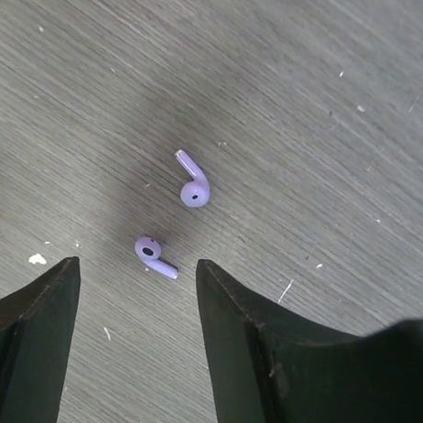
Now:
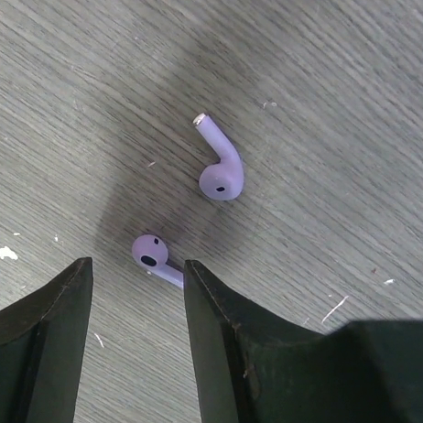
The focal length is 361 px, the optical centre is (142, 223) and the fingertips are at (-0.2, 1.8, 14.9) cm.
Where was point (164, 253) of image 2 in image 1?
[158, 251]
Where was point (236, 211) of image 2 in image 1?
[207, 217]
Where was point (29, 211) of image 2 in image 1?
[58, 224]
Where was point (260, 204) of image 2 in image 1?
[223, 211]
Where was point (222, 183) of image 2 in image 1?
[195, 193]
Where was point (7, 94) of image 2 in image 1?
[50, 141]
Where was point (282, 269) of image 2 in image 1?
[243, 260]
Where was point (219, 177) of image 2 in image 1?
[193, 190]
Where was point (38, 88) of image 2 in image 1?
[72, 136]
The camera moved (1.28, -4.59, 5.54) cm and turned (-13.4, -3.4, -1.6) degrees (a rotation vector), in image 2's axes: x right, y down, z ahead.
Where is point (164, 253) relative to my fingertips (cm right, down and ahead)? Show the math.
Match in image 1: (158, 251)
Lens distortion: small
With the camera's turn undone = (158, 251) rotated by (13.4, 3.4, 1.6) degrees = (180, 167)
Parallax in y = 167 − 253 = -86 px
Pixels from centre = 167 − 223 = -56 px
Depth = (focal length × move down − pixels from centre × move ahead) / parallax = (361 × (-4.59) − (-56) × 5.54) / (-86) = (-1656.99 − (-310.24)) / (-86) = -1346.75 / (-86) = 15.7 cm
Right of the camera = (x − centre x) × depth / focal length = (164 − 142) × 15.7 / 361 = 1.0 cm
Down from the camera = (y − centre y) × depth / focal length = (253 − 223) × 15.7 / 361 = 1.3 cm
From the fingertips = (right, down, depth) − fingertips = (1.0, 1.3, 15.7) − (-0.2, 1.8, 14.9) = (1.2, -0.5, 0.8) cm
Between the fingers? maybe
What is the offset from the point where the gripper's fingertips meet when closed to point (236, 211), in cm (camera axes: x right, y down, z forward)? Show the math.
Match in image 1: (207, 217)
Lens distortion: small
With the camera's turn undone = (207, 217) rotated by (13.4, 3.4, 1.6) degrees = (233, 132)
Parallax in y = 132 − 211 = -79 px
Pixels from centre = 132 − 223 = -91 px
Depth = (focal length × move down − pixels from centre × move ahead) / parallax = (361 × (-4.59) − (-91) × 5.54) / (-79) = (-1656.99 − (-504.14)) / (-79) = -1152.85 / (-79) = 14.6 cm
Right of the camera = (x − centre x) × depth / focal length = (236 − 142) × 14.6 / 361 = 3.8 cm
Down from the camera = (y − centre y) × depth / focal length = (211 − 223) × 14.6 / 361 = -0.5 cm
From the fingertips = (right, down, depth) − fingertips = (3.8, -0.5, 14.6) − (-0.2, 1.8, 14.9) = (4.0, -2.3, -0.3) cm
Between the fingers? no
